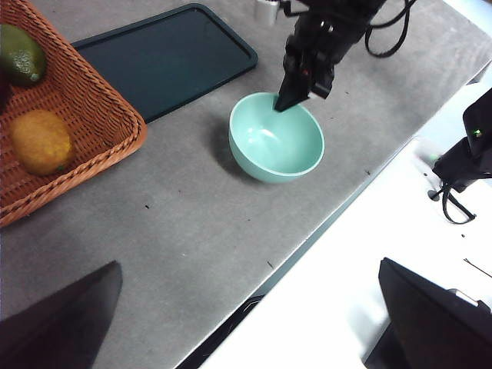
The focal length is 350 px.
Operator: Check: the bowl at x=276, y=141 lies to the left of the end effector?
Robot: No
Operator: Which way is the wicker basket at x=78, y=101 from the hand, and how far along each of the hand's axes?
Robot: Left: 21.1 cm, then up: 1.8 cm, then forward: 32.9 cm
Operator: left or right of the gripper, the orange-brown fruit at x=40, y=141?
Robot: Left
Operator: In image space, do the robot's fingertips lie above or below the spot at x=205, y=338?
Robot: Above
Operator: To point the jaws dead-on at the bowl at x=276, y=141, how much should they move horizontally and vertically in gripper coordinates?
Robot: Right: 3.3 cm, then down: 4.1 cm
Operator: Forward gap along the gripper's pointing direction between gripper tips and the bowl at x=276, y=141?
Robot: 36.4 cm
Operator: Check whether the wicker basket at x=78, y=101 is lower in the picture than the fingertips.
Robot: No
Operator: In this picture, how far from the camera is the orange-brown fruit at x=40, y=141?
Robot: 35.2 cm
